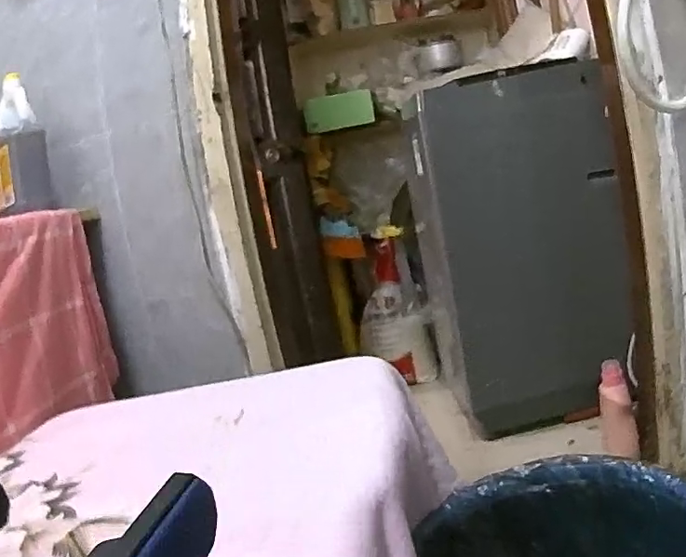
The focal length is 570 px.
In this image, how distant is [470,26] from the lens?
2.021m

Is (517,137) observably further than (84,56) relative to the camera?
Yes

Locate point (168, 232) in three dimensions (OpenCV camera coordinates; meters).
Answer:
(-0.290, -0.078, 0.917)

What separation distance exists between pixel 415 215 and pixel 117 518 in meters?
1.334

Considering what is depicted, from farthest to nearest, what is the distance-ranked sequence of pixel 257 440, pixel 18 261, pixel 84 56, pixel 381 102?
pixel 381 102
pixel 84 56
pixel 18 261
pixel 257 440

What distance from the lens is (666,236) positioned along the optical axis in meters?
0.836

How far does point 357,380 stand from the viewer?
0.552 meters

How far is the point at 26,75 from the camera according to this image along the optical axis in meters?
0.889

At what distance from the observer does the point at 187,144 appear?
35.15 inches

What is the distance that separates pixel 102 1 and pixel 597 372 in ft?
4.346

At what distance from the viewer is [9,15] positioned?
2.865ft

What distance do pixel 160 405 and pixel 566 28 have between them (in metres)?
1.491

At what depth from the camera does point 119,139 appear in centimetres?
89.7

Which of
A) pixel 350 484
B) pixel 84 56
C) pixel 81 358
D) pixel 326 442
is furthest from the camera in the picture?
pixel 84 56

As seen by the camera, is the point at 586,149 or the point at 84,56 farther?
the point at 586,149

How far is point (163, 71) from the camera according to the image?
2.873 ft

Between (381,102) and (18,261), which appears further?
(381,102)

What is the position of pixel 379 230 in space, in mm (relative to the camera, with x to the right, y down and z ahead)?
(120, -163, 1921)

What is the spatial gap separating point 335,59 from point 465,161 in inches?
42.40

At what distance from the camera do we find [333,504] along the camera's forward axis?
1.080ft

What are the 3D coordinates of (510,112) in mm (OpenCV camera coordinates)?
(358, -372, 1186)

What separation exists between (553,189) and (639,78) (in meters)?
0.502

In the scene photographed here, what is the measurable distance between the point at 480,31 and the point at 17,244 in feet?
6.172
